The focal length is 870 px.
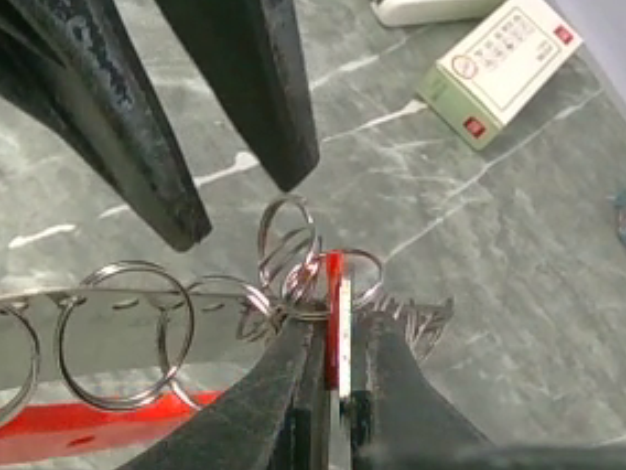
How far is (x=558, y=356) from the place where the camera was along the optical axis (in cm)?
48.8

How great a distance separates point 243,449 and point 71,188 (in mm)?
358

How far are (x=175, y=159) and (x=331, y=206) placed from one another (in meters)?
0.344

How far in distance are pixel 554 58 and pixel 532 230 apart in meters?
0.114

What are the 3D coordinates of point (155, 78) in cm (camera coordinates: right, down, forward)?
(-8.3, -8.4, 47.0)

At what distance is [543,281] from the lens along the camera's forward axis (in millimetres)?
508

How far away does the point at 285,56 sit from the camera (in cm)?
13.8

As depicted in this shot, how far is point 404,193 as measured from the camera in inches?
19.63

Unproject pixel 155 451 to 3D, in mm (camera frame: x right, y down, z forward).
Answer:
(-16, 21, 88)

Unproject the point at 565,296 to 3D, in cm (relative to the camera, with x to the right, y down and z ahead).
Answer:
(15.1, 3.7, 51.0)

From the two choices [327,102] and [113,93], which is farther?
[327,102]

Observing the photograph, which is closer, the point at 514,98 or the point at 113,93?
the point at 113,93

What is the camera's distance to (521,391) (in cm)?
46.8

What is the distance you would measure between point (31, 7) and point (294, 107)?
0.149 feet

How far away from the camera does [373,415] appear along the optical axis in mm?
94

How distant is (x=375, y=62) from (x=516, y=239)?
0.139m

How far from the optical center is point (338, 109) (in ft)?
1.667

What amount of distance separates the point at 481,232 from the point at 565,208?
72 millimetres

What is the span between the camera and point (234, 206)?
0.453 m

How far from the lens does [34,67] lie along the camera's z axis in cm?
13.6
